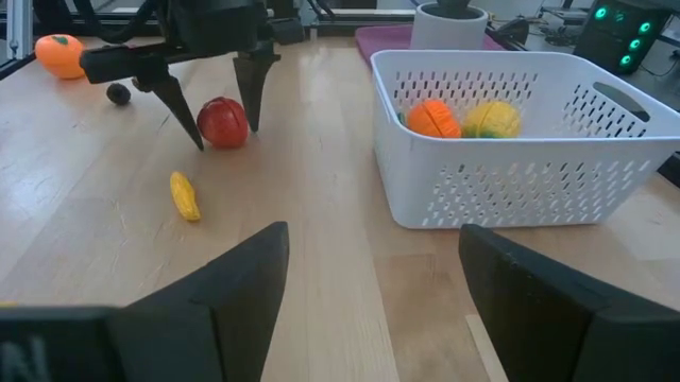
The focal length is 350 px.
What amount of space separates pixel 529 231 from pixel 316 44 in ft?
1.56

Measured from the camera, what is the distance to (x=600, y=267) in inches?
9.51

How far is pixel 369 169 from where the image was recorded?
0.32 meters

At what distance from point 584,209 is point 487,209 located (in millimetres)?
76

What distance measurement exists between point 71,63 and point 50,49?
0.078 feet

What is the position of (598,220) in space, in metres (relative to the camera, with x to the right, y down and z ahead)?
(0.201, 0.025, 0.263)

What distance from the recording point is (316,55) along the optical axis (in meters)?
0.55

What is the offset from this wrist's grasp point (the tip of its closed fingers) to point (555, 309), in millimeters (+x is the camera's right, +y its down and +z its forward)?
(32, 5, -42)

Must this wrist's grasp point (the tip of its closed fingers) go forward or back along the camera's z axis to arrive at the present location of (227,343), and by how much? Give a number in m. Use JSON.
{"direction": "back", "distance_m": 0.043}

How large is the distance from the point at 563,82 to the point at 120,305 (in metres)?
0.40

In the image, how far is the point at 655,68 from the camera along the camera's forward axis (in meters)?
2.82

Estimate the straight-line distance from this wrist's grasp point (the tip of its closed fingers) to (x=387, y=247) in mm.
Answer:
147

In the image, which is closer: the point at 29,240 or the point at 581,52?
the point at 29,240

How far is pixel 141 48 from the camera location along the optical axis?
0.27 metres

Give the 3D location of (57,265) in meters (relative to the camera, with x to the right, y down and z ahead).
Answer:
(-0.188, 0.052, 0.227)

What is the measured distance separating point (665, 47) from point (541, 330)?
154.80 inches

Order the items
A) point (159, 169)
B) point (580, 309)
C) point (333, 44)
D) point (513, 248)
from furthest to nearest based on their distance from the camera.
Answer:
point (333, 44) → point (159, 169) → point (513, 248) → point (580, 309)

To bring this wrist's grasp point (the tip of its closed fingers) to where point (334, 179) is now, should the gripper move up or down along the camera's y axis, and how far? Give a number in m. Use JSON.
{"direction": "up", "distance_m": 0.026}

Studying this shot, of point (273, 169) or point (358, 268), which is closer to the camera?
point (358, 268)

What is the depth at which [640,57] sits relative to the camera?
2.72 m

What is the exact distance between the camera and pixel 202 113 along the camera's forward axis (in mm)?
330

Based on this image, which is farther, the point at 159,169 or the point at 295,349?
the point at 159,169

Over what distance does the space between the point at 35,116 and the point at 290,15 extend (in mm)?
394

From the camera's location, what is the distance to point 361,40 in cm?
57.7

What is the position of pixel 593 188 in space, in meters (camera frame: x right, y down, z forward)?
(0.177, 0.000, 0.236)

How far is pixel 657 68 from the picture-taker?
9.203 feet

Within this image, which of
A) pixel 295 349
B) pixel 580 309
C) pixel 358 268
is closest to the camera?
pixel 580 309
